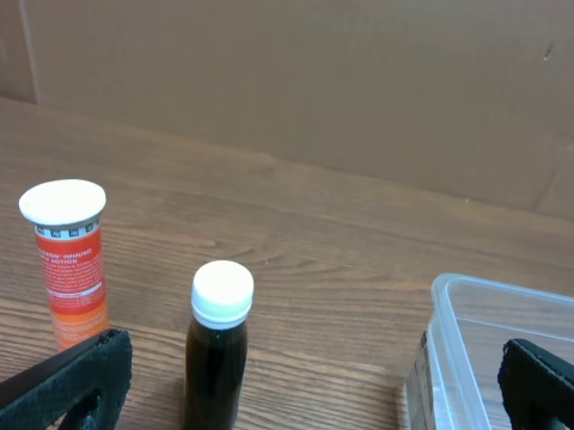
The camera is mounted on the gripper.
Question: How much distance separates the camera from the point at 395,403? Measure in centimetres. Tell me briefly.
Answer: 27.5 centimetres from the camera.

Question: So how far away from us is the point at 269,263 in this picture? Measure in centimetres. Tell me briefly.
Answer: It's roughly 38.9 centimetres from the lens.

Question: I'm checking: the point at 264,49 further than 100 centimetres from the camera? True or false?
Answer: False.

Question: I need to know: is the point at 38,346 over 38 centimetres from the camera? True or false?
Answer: False.

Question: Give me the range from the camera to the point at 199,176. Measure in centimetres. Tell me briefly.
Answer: Roughly 51.9 centimetres.

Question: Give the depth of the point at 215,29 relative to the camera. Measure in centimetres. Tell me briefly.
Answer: Around 52.8 centimetres.

